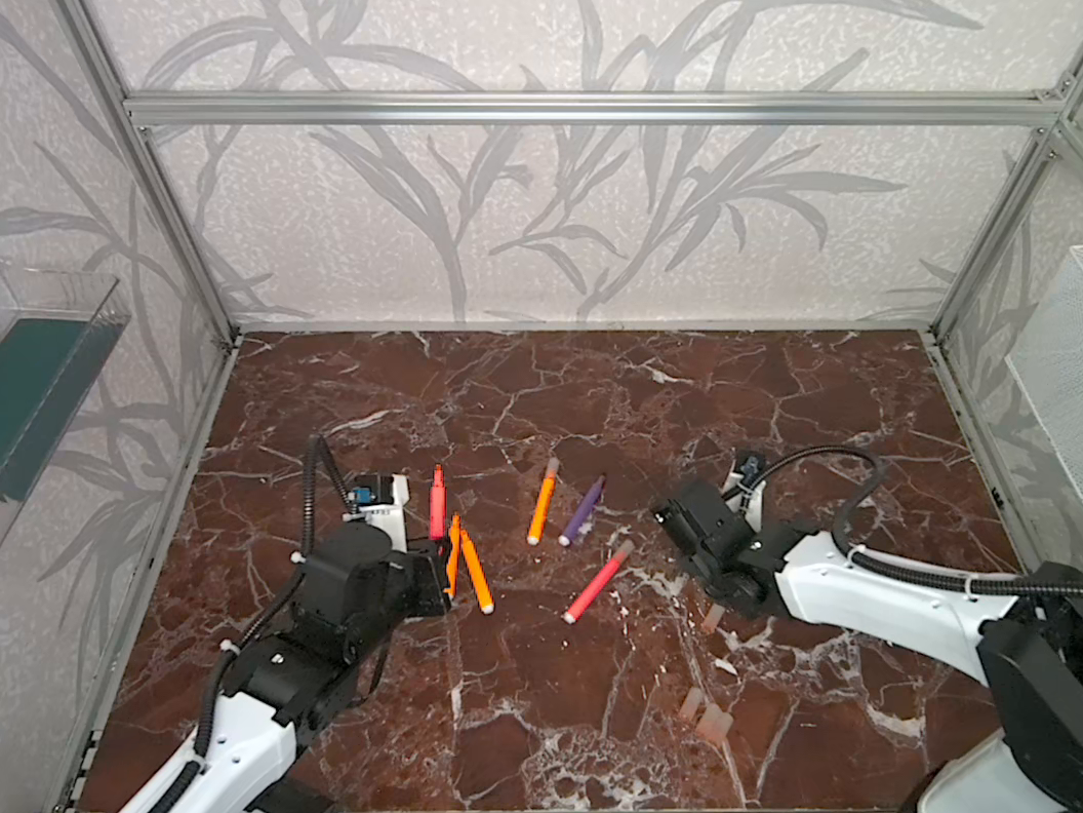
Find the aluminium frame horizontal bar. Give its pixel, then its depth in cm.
(141, 107), 95.5 cm
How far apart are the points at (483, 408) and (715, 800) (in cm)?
60.0
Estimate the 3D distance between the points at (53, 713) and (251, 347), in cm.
57.7
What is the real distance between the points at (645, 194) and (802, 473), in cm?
45.9
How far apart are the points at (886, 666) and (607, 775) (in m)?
0.353
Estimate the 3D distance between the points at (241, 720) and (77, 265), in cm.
64.2
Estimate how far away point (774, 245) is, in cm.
116.6
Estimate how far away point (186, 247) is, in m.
1.106
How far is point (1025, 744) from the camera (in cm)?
47.6
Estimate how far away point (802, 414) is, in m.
1.132
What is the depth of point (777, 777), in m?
0.809
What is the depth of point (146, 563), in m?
1.028
